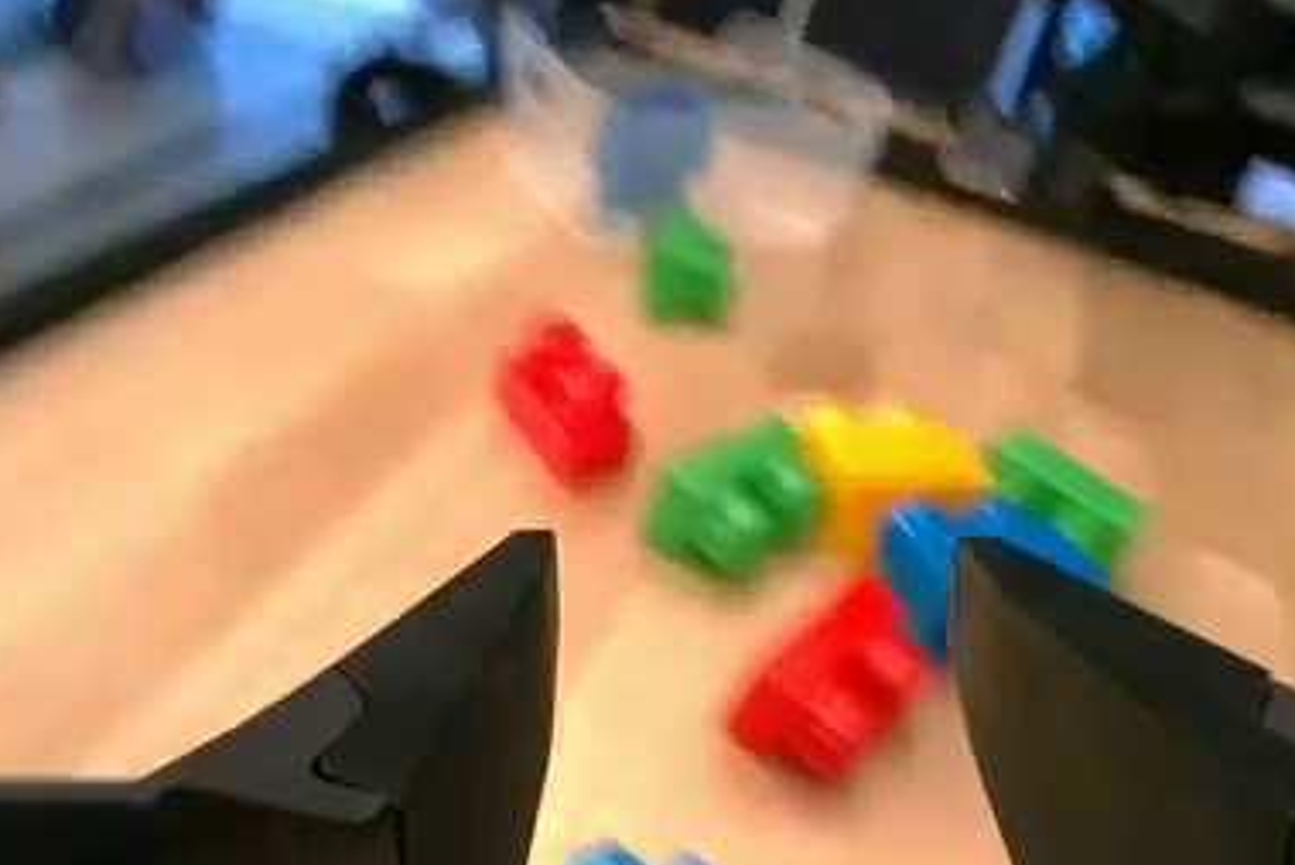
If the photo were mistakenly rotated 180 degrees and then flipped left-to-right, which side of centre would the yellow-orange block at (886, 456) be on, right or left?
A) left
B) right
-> B) right
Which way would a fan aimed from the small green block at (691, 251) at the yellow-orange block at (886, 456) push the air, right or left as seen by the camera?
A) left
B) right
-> B) right
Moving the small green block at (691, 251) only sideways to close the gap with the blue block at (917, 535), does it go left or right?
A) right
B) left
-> A) right
